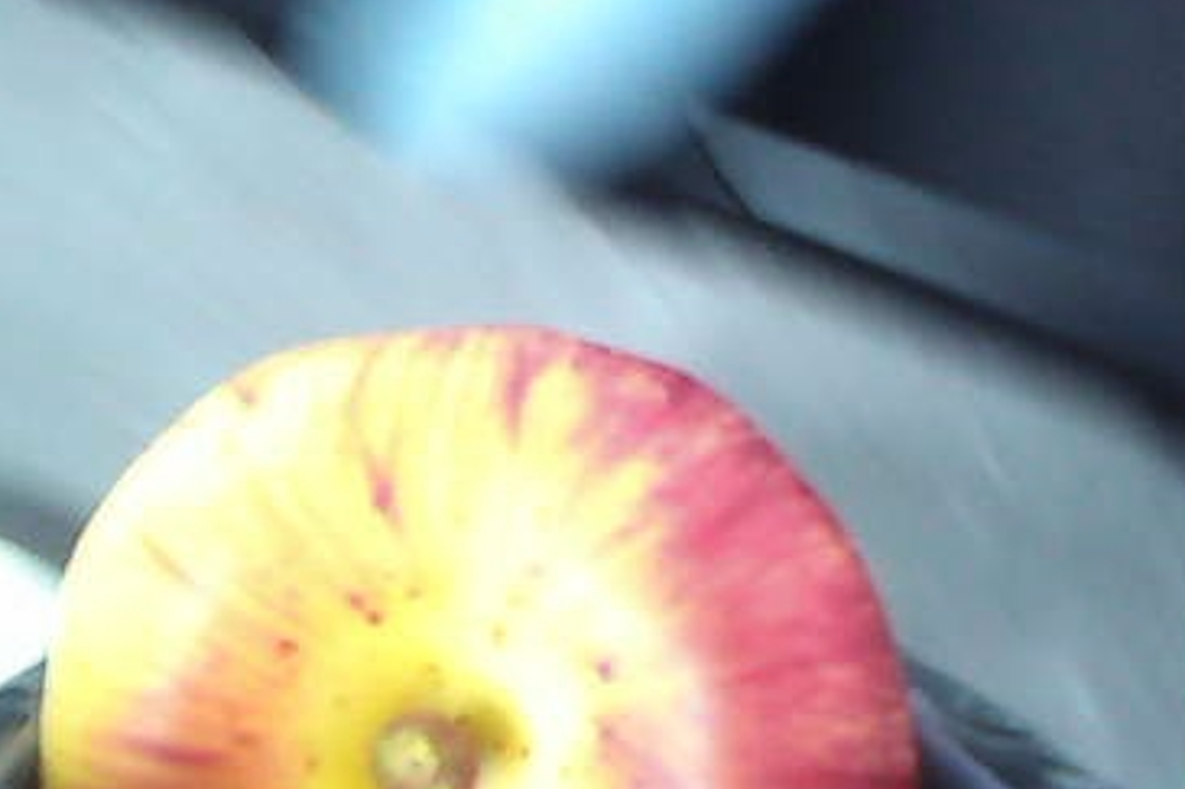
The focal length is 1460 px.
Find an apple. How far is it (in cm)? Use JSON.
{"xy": [478, 696], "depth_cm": 10.0}
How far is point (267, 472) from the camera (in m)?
0.104
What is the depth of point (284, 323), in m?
0.255
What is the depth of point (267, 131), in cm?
26.7
